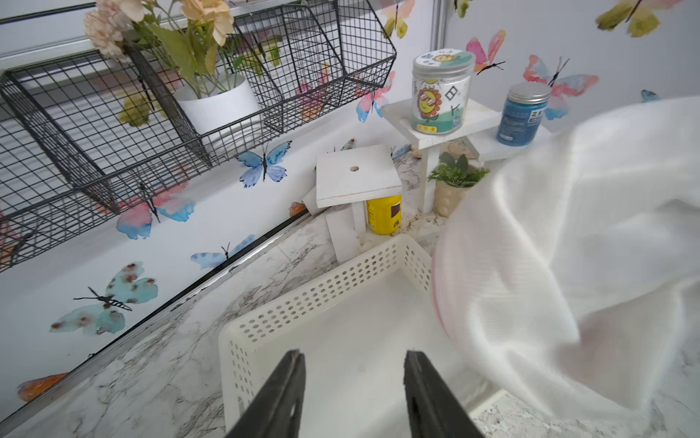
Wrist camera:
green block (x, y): green block not found
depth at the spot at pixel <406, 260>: 18 inches
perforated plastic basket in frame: yes
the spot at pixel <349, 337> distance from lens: 16 inches
